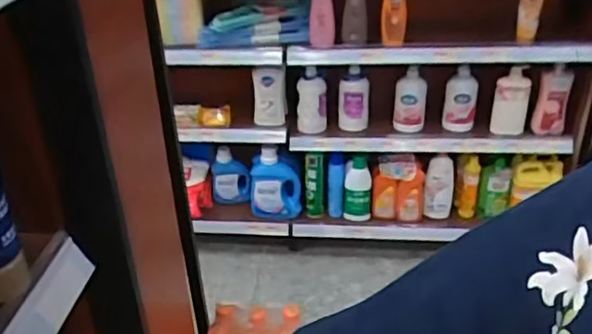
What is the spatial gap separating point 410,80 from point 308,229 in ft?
2.337

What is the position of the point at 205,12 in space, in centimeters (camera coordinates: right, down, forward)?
(-28.3, -47.9, 185.7)

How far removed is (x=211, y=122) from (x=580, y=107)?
1.236m

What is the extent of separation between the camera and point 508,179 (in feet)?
7.159

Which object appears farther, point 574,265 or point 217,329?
point 217,329

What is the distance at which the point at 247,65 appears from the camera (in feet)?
6.107

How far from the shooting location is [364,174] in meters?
2.257

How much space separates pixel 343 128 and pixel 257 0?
0.646 m

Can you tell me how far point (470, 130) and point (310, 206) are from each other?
655 millimetres

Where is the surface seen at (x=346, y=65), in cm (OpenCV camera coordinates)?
(15.0, -30.4, 181.3)

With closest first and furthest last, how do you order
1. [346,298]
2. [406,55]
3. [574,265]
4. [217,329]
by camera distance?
[574,265] → [217,329] → [406,55] → [346,298]

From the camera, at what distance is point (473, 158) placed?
2.134m

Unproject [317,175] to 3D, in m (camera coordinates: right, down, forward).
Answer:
(0.078, 0.032, 2.234)

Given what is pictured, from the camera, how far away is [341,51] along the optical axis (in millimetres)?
1825

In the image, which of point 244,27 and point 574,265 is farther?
point 244,27

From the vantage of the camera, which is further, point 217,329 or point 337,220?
point 337,220

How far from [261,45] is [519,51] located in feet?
2.593

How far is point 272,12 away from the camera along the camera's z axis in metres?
1.894

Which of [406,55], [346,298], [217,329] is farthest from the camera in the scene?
[346,298]

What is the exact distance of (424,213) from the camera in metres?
2.352

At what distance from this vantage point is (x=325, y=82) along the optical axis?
1.959 metres

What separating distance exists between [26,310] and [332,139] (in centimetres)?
168.5

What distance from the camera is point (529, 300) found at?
23.2 centimetres
